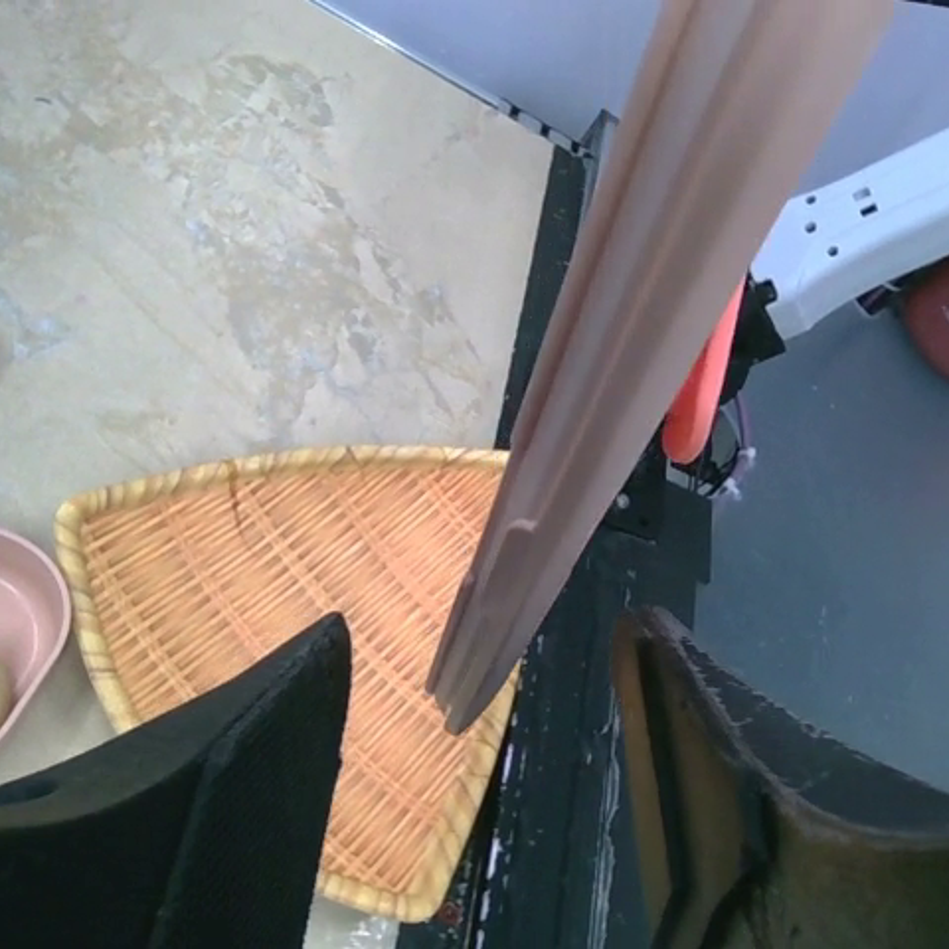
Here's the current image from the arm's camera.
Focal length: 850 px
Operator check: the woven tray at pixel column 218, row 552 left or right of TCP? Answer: left
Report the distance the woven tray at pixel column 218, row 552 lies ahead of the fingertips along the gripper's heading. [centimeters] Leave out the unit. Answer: 16.0
